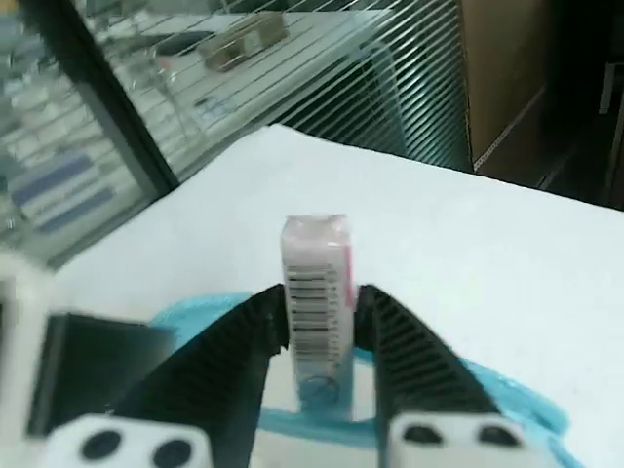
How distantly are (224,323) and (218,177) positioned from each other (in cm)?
46.5

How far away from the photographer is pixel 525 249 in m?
0.366

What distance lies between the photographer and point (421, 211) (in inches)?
16.77

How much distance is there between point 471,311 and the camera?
0.337 metres

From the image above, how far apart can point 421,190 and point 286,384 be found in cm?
23.4

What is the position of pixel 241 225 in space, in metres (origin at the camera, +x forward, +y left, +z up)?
(0.478, 0.087, 0.009)

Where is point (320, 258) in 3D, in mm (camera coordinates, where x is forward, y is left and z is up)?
(117, 0, -7)

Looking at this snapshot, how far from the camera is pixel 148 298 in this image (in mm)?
436

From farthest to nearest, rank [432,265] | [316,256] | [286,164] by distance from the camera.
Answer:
[286,164] > [432,265] > [316,256]

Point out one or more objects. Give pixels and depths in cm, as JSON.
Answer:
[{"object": "eraser", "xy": [315, 284], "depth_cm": 12.1}]

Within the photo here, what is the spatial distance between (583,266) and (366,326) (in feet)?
0.941

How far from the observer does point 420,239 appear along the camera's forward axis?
0.400 m

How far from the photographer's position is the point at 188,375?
9.6 centimetres

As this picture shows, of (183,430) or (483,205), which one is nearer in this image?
(183,430)

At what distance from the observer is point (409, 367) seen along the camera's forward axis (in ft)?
0.318

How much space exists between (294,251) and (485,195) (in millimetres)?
347

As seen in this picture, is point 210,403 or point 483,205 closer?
point 210,403

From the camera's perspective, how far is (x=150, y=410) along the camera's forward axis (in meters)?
0.084
